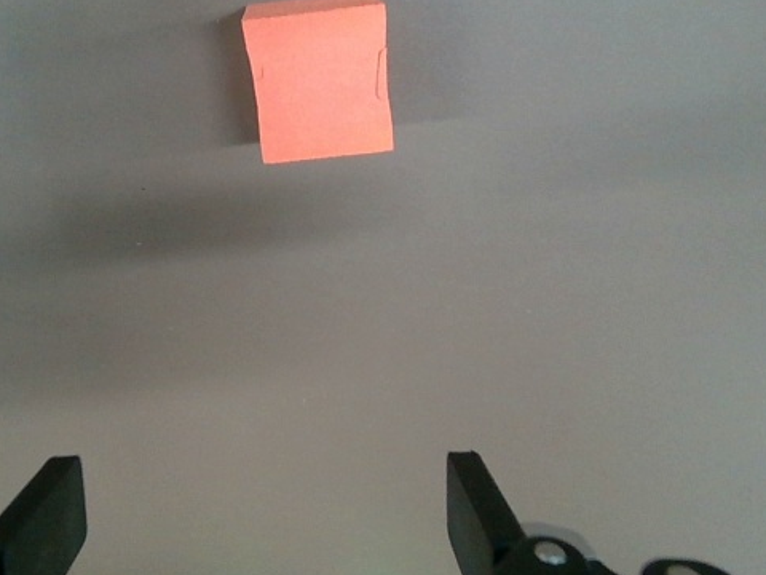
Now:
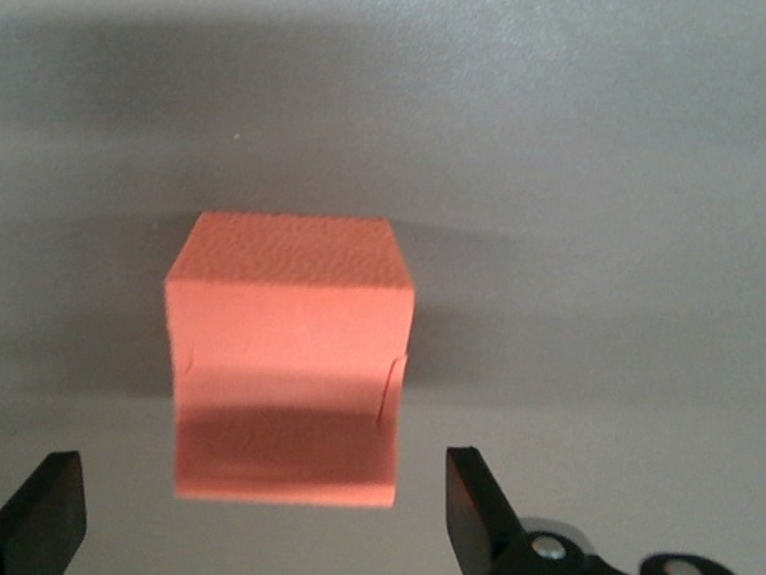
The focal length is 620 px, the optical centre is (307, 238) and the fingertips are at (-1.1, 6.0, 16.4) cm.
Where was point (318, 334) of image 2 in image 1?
[336, 45]
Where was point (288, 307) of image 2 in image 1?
[312, 26]
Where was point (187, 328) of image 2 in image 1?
[257, 49]
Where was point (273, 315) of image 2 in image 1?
[305, 33]
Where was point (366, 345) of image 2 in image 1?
[361, 44]
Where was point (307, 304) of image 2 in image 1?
[323, 22]
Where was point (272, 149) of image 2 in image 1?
out of view
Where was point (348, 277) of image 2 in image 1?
[346, 3]
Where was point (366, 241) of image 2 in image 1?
out of view
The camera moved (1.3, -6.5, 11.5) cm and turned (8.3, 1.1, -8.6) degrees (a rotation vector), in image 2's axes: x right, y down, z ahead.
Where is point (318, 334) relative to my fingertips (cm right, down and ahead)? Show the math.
In image 1: (336, 45)
Lens distortion: small
With the camera's turn undone = (336, 45) rotated by (-8.3, -1.1, 8.6) degrees = (344, 145)
Disparity in y = 145 − 334 = -189 px
Pixels from centre = 145 − 238 = -93 px
Depth = (focal length × move down − pixels from centre × move ahead) ÷ disparity = (620 × (-6.5) − (-93) × 11.5) ÷ (-189) = (-4030 − (-1069.5)) ÷ (-189) = -2960.5 ÷ (-189) = 15.7 cm
Right of the camera = (x − centre x) × depth ÷ focal length = (318 − 307) × 15.7 ÷ 620 = 0.3 cm
Down from the camera = (y − centre y) × depth ÷ focal length = (334 − 238) × 15.7 ÷ 620 = 2.4 cm
Offset = (right, down, depth) − fingertips = (0.3, 2.4, 15.7) − (-1.1, 6.0, 16.4) = (1.4, -3.6, -0.7) cm
Between the fingers? no
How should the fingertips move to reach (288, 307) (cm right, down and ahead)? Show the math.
In image 1: (312, 26)
Lens distortion: small
With the camera's turn undone = (312, 26) rotated by (-8.3, -1.1, 8.6) degrees = (324, 124)
Disparity in y = 124 − 307 = -183 px
Pixels from centre = 124 − 238 = -114 px
Depth = (focal length × move down − pixels from centre × move ahead) ÷ disparity = (620 × (-6.5) − (-114) × 11.5) ÷ (-183) = (-4030 − (-1311)) ÷ (-183) = -2719 ÷ (-183) = 14.9 cm
Right of the camera = (x − centre x) × depth ÷ focal length = (288 − 307) × 14.9 ÷ 620 = -0.5 cm
Down from the camera = (y − centre y) × depth ÷ focal length = (307 − 238) × 14.9 ÷ 620 = 1.7 cm
Offset = (right, down, depth) − fingertips = (-0.5, 1.7, 14.9) − (-1.1, 6.0, 16.4) = (0.6, -4.3, -1.5) cm
Between the fingers? no
